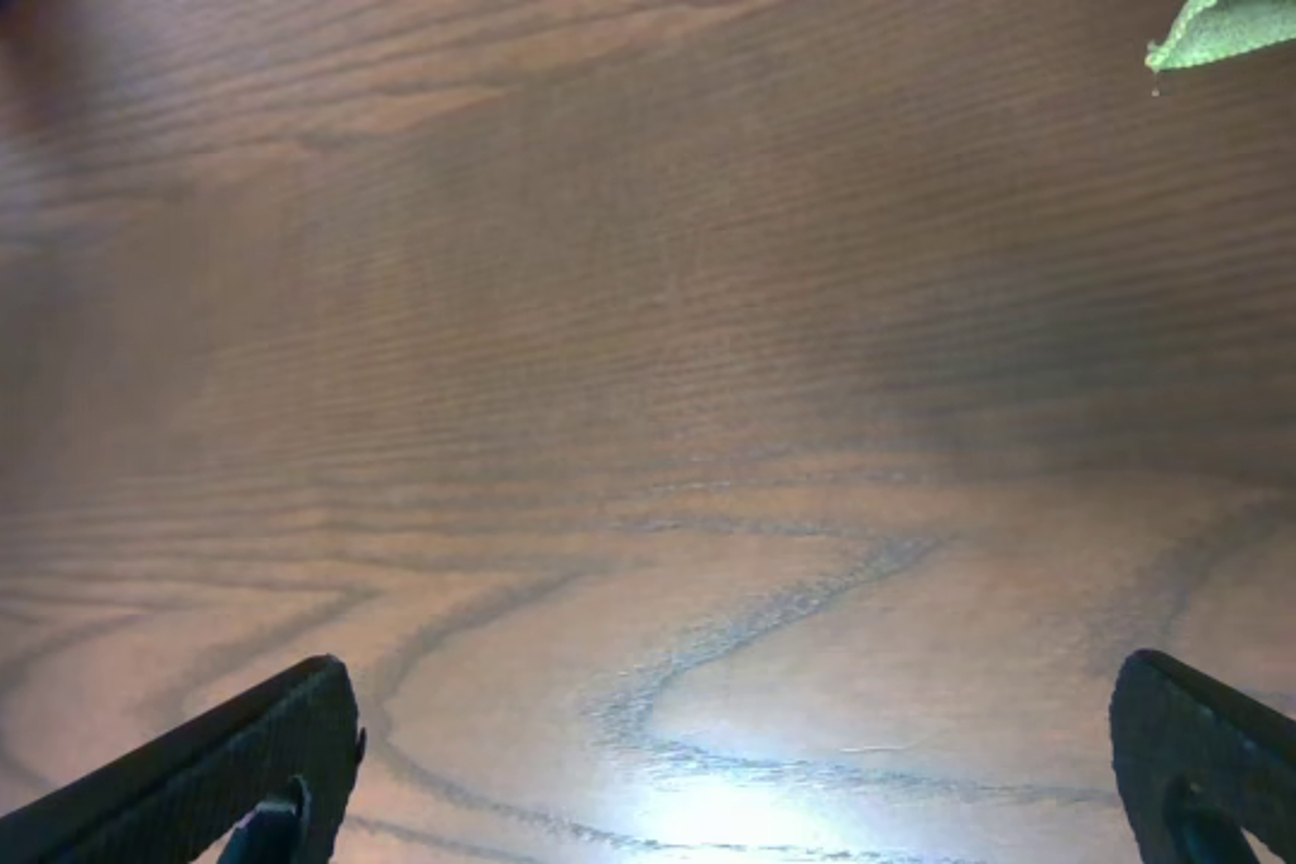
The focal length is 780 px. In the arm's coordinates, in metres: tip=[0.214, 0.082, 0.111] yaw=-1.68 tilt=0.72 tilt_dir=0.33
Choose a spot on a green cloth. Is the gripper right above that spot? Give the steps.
Green cloth: pixel (1227, 34)
Going straight down, the gripper lands at: (883, 651)
Gap right in the picture ≈ 0.096 m
Gap up in the picture ≈ 0.158 m
Picture right, in the arm's axes = (cos(yaw), sin(yaw)) = (cos(-1.68), sin(-1.68)) = (-0.109, -0.994)
Picture up, in the arm's axes = (-sin(yaw), cos(yaw)) = (0.994, -0.109)
Move = gap right · picture right + gap up · picture up = 0.096 · (-0.109, -0.994) + 0.158 · (0.994, -0.109) = (0.147, -0.113) m
Goal = tip + move = (0.214, 0.082) + (0.147, -0.113) = (0.361, -0.031) m
Length of the move = √(0.147² + (-0.113)²) = 0.185 m
Lined up (within 0.02 m)? 0.185 ≥ 0.02, so no
